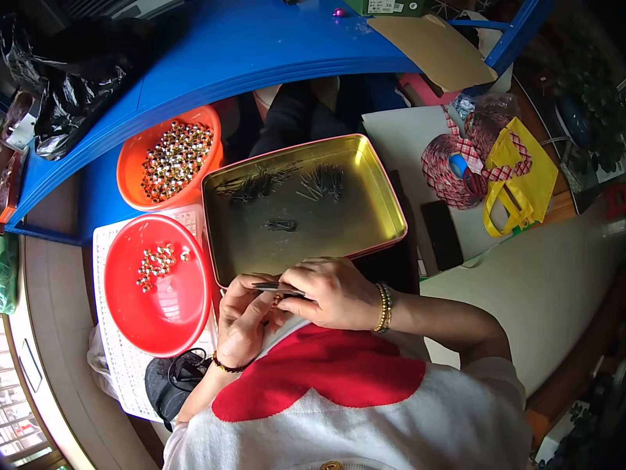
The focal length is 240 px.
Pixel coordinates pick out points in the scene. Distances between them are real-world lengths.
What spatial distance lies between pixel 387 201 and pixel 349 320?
244mm

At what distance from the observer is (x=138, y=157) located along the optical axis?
1.954ft

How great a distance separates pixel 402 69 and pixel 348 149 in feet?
0.851

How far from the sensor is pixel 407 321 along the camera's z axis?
237mm

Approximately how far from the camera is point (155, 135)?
645 mm

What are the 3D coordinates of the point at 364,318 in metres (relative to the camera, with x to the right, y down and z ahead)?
(0.053, 0.086, 0.234)

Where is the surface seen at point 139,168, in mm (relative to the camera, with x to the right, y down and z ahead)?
(-555, -215, 602)

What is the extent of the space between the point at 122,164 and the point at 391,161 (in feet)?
2.535

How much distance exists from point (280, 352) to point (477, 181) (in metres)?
0.591

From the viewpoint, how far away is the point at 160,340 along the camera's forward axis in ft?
1.415

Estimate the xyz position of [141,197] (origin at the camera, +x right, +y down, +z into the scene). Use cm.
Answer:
(-50.2, -11.3, 56.9)

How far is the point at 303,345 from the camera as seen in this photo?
24.9cm

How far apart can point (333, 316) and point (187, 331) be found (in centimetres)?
43.9

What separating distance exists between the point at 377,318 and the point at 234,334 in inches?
6.09

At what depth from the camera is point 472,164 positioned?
0.503 meters

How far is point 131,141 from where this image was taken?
0.560m

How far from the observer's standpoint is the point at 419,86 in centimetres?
102.9

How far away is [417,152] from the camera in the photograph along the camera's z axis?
0.576 m
